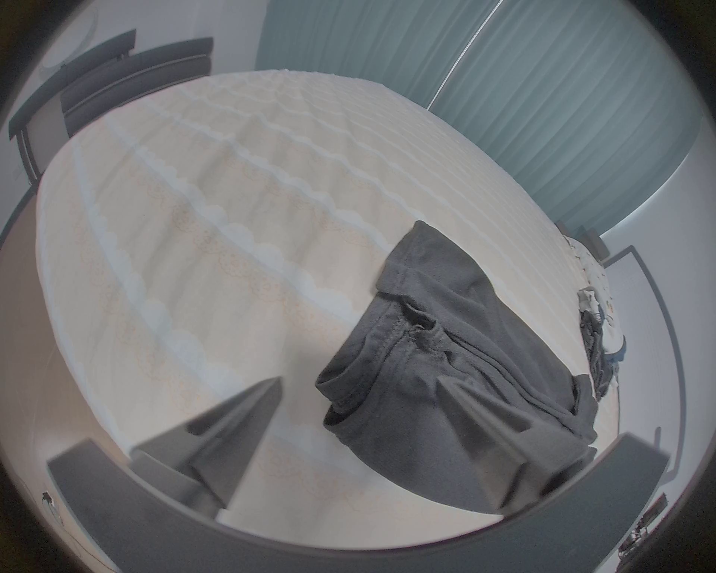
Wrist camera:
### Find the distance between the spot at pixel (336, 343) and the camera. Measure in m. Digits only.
0.116

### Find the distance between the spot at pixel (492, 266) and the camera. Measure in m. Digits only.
0.232

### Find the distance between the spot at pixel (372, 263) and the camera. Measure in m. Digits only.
0.154

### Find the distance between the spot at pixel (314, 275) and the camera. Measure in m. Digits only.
0.131

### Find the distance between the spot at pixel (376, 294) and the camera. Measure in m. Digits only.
0.142

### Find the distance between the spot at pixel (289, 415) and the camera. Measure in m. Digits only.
0.087

